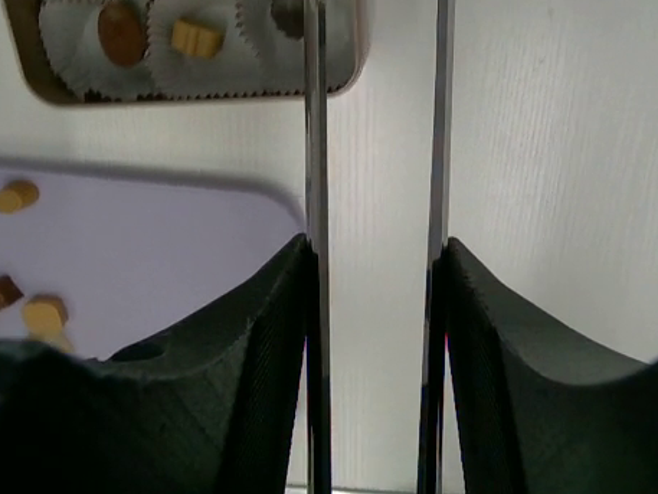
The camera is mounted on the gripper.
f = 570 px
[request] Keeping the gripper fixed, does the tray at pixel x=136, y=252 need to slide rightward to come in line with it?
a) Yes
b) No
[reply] a) Yes
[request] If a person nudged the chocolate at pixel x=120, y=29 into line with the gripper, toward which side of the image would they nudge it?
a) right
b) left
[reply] a) right
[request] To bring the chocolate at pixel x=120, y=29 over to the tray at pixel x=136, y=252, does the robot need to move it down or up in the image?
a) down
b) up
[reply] a) down
